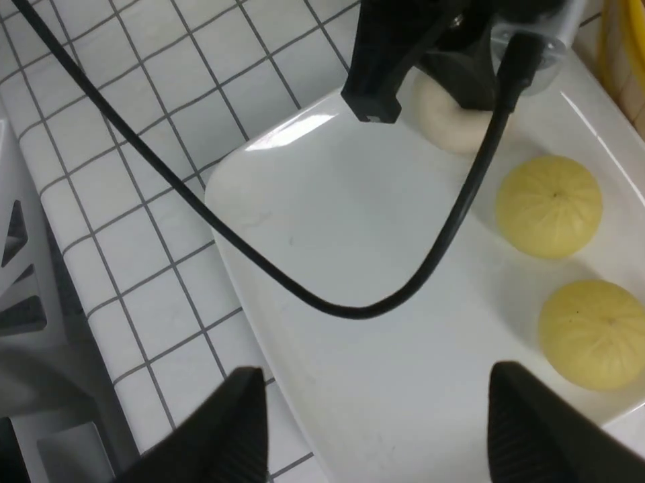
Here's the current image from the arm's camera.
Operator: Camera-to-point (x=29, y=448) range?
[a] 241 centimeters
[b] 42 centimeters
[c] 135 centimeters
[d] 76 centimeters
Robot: b
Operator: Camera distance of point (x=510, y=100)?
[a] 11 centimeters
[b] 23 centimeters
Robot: b
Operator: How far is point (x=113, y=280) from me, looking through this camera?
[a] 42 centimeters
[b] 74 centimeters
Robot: a
